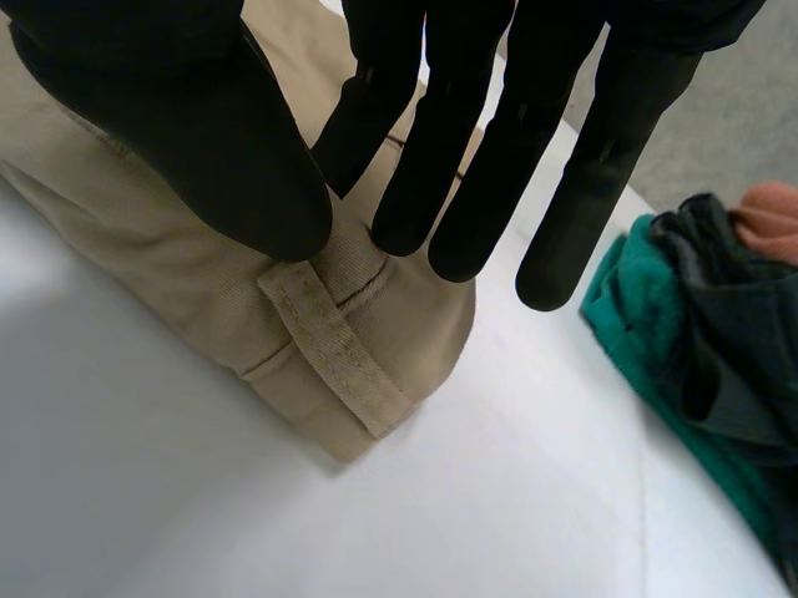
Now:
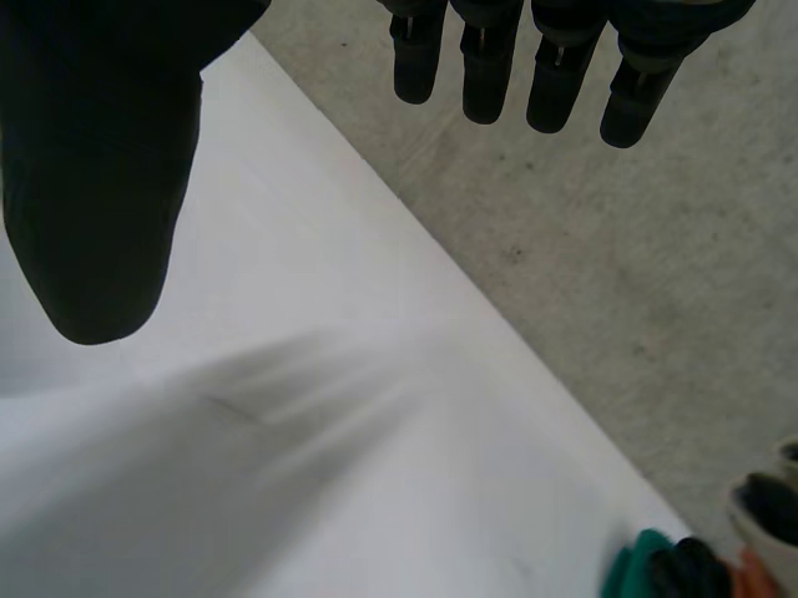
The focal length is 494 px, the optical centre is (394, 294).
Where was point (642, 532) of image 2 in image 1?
[639, 219]
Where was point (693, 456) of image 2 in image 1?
[689, 164]
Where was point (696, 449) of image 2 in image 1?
[692, 156]
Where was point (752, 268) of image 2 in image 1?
out of view
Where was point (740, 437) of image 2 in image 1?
[738, 135]
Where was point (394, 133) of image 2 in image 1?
out of view
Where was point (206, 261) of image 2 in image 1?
out of view
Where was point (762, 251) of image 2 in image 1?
out of view
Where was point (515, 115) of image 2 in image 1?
out of view
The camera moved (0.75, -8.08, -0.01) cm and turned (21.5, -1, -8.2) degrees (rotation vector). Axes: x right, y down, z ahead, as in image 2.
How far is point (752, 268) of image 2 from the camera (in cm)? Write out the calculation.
Same point in image 1: out of view, so can't triangulate
Depth ≈ 57.0 cm
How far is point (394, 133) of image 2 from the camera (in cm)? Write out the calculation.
Same point in image 1: out of view, so can't triangulate
Depth ≈ 74.3 cm
